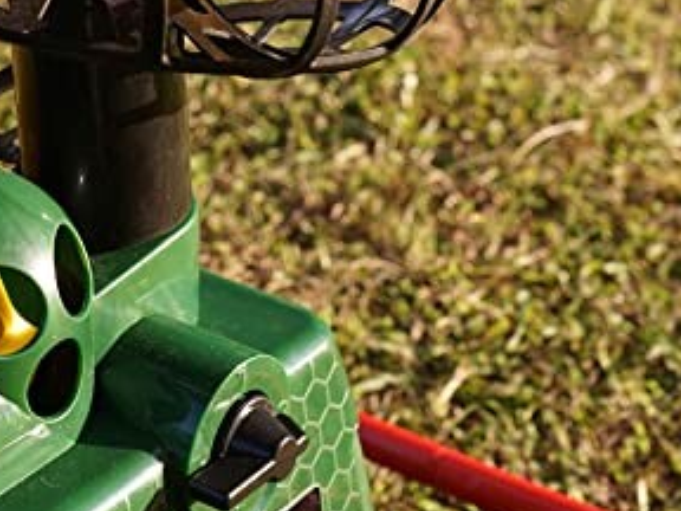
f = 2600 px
> How far is the black knob from me, looking through this camera? A rough figure will do.
828 millimeters.
> Depth of the spot at pixel (x=69, y=15) from the viewer? A rough figure will do.
839 millimeters.
> what is distance of the spot at pixel (x=112, y=358) to the camera
A rough figure will do.
849 millimeters.
